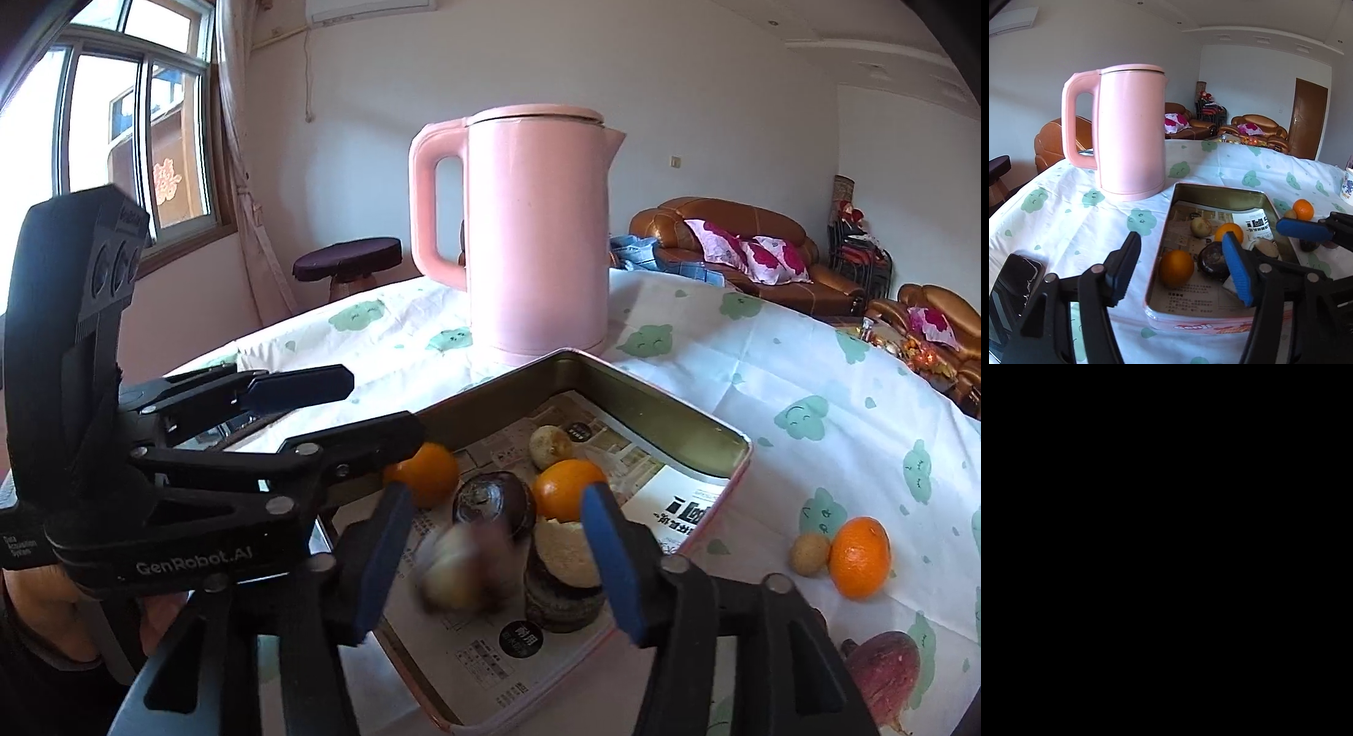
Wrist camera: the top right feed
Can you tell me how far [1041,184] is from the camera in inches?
10.64

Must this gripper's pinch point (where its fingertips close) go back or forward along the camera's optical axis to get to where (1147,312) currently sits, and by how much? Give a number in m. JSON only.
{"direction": "back", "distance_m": 0.033}

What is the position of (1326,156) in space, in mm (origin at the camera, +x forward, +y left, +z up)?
(2658, -3509, 659)

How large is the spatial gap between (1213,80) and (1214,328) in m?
4.923

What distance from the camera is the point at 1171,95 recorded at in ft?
11.475

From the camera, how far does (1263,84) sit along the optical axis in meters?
3.253

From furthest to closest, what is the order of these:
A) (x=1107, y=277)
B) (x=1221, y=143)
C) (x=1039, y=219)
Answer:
1. (x=1221, y=143)
2. (x=1039, y=219)
3. (x=1107, y=277)

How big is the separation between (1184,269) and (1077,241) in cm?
15.1

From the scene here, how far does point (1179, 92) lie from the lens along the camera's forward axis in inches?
144.47

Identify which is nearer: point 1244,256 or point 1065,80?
point 1244,256

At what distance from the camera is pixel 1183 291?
0.147 m

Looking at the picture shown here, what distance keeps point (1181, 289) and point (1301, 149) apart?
179.65 inches

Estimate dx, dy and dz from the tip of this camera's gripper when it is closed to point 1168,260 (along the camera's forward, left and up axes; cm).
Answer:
(2.1, 1.1, -3.1)

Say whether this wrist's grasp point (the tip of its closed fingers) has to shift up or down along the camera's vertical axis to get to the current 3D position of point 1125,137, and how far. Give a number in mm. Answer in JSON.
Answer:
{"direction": "up", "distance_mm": 111}

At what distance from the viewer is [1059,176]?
1.012 feet

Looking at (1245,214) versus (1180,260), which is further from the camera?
(1245,214)

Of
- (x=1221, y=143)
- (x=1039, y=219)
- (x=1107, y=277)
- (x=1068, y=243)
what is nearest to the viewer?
(x=1107, y=277)

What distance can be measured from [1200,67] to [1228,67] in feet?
2.547

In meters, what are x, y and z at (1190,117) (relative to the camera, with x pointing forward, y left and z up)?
(3.673, -0.418, 1.465)

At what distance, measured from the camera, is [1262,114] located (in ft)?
11.686

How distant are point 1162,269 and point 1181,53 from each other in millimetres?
4416

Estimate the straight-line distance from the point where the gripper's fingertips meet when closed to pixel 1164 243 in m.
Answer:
0.088

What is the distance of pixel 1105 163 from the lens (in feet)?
0.889

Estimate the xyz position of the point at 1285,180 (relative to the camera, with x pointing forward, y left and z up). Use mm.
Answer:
(396, -314, 8)

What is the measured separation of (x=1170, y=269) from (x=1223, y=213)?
155 millimetres

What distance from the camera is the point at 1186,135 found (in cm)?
264.4

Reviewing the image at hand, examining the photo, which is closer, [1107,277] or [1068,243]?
[1107,277]
